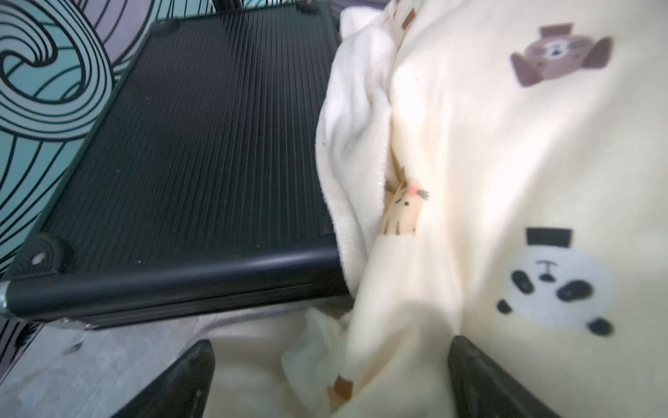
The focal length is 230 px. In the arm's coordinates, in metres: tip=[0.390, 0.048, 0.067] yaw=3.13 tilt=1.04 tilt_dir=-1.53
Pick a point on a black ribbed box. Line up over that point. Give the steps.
Black ribbed box: at (198, 145)
Going straight down, the gripper lands at: (331, 342)
Gap right in the picture ≈ -0.089 m
Gap up in the picture ≈ 0.112 m
Picture right, in the arm's axes = (cos(yaw), sin(yaw)) = (cos(3.13), sin(3.13)) = (-1.000, 0.012)
Picture up, in the arm's axes = (-sin(yaw), cos(yaw)) = (-0.012, -1.000)
Move = gap right * picture right + gap up * picture up = -0.089 * (-1.000, 0.012) + 0.112 * (-0.012, -1.000) = (0.088, -0.113) m
Target = tip + move = (0.390, 0.048) + (0.088, -0.113) = (0.478, -0.065) m
Length of the move = sqrt(0.088^2 + (-0.113)^2) = 0.143 m
Lined up before the move (within 0.02 m)? 0.143 >= 0.02, so no
